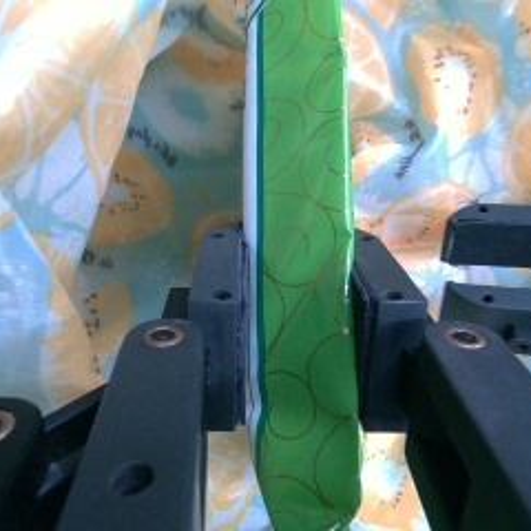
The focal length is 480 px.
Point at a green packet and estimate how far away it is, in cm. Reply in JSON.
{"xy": [297, 189], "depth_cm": 9.4}
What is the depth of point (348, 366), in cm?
8.7
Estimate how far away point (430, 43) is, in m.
0.182
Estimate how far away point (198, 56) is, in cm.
17.1
